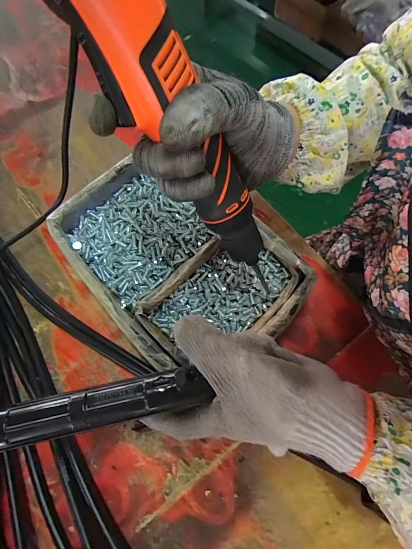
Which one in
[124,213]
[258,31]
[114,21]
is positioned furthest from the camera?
[258,31]

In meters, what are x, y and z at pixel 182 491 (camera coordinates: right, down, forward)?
(-0.022, 0.206, 0.273)

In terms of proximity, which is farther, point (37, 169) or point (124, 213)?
point (37, 169)

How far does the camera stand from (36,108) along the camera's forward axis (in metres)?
0.459

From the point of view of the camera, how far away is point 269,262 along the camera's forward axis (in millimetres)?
318

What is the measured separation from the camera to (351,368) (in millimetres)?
307

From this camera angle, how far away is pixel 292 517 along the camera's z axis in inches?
10.27

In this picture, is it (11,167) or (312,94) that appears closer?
(312,94)

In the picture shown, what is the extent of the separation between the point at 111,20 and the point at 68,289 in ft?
0.945

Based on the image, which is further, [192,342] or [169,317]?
[169,317]

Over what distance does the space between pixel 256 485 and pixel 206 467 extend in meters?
0.049

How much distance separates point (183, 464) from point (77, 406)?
13.8cm

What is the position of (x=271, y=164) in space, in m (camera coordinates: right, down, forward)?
(0.049, -0.082, 0.218)

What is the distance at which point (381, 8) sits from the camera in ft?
4.471

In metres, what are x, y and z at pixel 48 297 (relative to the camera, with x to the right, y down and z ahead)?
(-0.189, 0.027, 0.348)

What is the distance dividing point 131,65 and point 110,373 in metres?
0.279

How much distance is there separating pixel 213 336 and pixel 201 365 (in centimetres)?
2.1

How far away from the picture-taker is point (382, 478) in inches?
6.91

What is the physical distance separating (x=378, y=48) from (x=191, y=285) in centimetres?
27.7

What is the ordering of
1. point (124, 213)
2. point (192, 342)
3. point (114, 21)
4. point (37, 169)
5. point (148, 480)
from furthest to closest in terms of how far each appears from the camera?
point (37, 169), point (124, 213), point (148, 480), point (192, 342), point (114, 21)

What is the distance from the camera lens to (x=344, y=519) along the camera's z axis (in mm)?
258

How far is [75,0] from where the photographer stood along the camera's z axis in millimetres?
126

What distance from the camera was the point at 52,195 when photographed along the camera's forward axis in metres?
0.406
